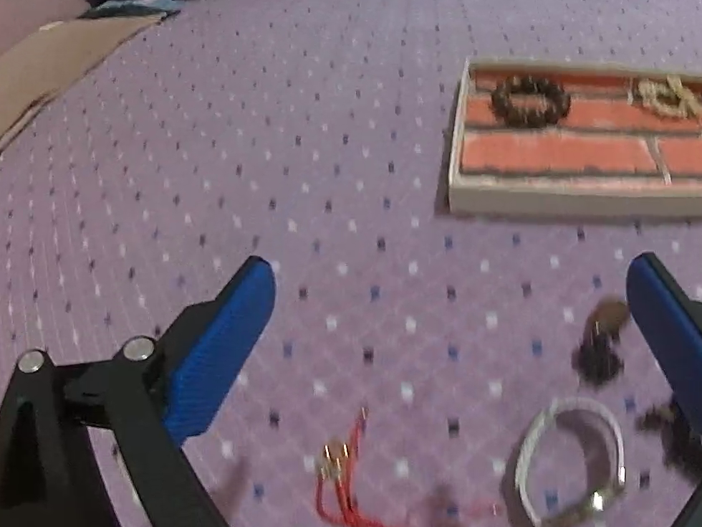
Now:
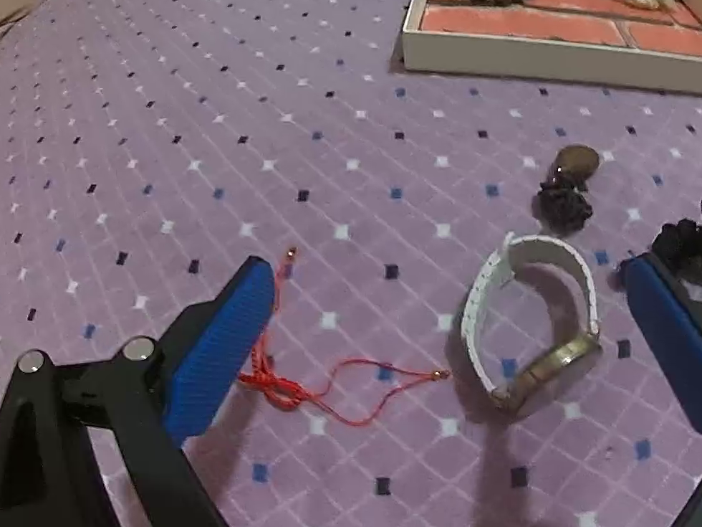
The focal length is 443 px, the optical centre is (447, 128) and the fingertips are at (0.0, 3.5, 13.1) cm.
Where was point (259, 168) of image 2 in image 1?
[323, 326]
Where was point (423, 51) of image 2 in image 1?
[468, 199]
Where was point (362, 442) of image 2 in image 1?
out of view
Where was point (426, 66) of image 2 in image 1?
[470, 209]
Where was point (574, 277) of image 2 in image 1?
[606, 431]
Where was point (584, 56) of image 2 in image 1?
[620, 201]
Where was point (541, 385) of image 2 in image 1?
[577, 523]
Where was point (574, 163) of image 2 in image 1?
[608, 320]
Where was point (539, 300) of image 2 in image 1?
[576, 445]
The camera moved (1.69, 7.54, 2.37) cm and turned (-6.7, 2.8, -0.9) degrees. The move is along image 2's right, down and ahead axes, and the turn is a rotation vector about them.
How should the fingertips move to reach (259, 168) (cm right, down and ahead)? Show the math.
In image 1: (323, 326)
Lens distortion: too large to triangulate
Depth by eye ≈ 25.7 cm
Right of the camera ≈ -11.7 cm
Down from the camera ≈ 2.5 cm
Offset = (right, down, depth) - fingertips = (-11.7, 2.5, 25.7) - (0.0, 3.5, 13.1) = (-11.7, -1.0, 12.6) cm
Between the fingers? no
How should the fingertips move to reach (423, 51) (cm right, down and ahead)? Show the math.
In image 1: (468, 199)
Lens distortion: small
Corrected for the turn = (468, 199) rotated by (6.7, -2.8, 0.9) degrees = (445, 147)
Parallax in y = 147 - 51 = 96 px
Pixels from centre = 147 - 128 = 19 px
Depth = (focal length × move down - pixels from centre × move ahead) / parallax = (443 × 7.54 - 19 × 2.37) / 96 = (3340.22 - 45.03) / 96 = 3295.19 / 96 = 34.3 cm
Right of the camera = (x - centre x) × depth / focal length = (423 - 447) × 34.3 / 443 = -1.9 cm
Down from the camera = (y - centre y) × depth / focal length = (51 - 128) × 34.3 / 443 = -6.0 cm
Offset = (right, down, depth) - fingertips = (-1.9, -6.0, 34.3) - (0.0, 3.5, 13.1) = (-1.9, -9.5, 21.2) cm
Between the fingers? no
